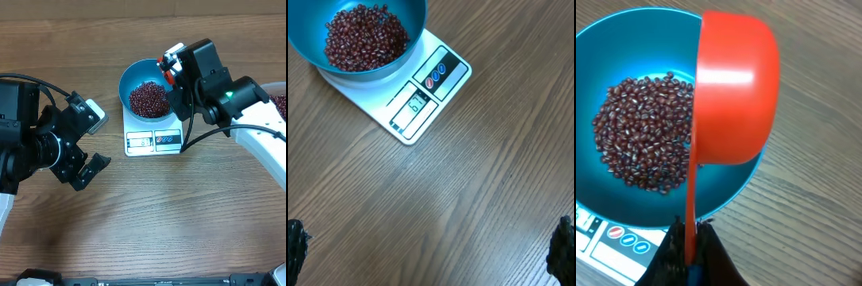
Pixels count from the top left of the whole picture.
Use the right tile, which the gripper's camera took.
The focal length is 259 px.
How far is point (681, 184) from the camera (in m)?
0.231
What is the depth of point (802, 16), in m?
0.333
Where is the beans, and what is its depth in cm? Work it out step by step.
Position in the image: (648, 131)
Edges: (636, 186), (646, 76)
Apparent size = sqrt((646 - 636)^2 + (186 - 76)^2) = 110 px
True size: about 10.4 cm
Distance = focal length * true size / apparent size = 259 * 10.4 / 110 = 24.5 cm
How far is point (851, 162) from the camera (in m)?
0.300
